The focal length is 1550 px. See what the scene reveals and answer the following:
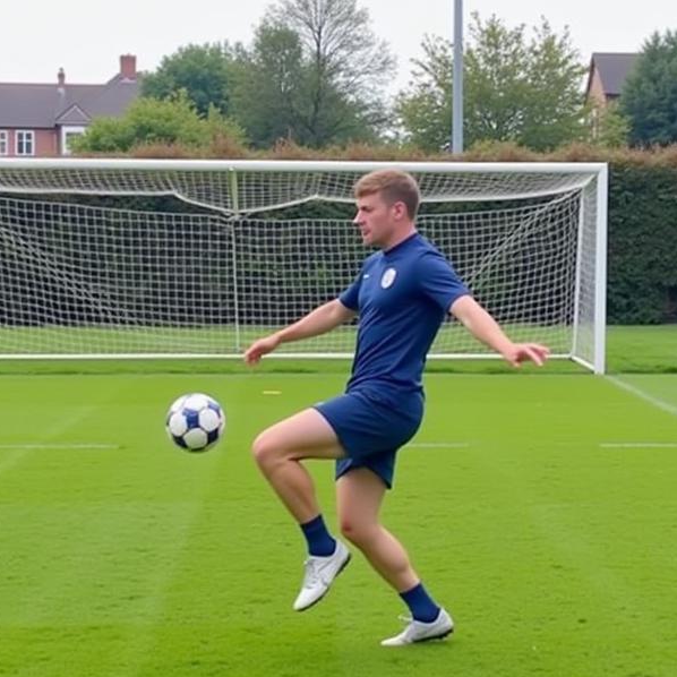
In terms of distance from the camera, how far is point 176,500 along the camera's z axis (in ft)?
33.2

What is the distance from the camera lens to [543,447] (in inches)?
500

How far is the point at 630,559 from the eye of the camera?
8.25 metres

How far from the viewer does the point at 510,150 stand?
28341 millimetres

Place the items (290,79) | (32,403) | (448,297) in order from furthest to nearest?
(290,79) → (32,403) → (448,297)

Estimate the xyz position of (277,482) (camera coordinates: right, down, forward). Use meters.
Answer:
(-0.25, 0.60, 6.41)

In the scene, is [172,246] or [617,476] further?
[172,246]

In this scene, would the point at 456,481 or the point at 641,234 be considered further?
the point at 641,234

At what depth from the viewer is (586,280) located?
2248 cm

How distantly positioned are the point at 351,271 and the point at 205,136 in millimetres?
30920

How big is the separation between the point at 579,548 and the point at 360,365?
2630 mm

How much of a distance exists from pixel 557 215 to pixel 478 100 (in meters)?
23.0

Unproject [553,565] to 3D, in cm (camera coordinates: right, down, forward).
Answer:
(113, 119, 813)

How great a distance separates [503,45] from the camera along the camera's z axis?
47.9 meters

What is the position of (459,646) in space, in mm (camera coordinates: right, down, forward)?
(507, 1296, 6470)

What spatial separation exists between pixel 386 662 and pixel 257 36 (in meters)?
69.5

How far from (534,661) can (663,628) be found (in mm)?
825

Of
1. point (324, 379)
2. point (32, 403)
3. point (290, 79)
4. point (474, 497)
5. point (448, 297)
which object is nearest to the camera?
point (448, 297)

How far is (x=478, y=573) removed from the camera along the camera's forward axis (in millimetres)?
7933

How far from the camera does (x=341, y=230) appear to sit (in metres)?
26.3

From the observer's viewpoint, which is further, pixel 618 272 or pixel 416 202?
pixel 618 272

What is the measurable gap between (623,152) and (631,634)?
76.5ft

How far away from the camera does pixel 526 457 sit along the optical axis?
12.1m
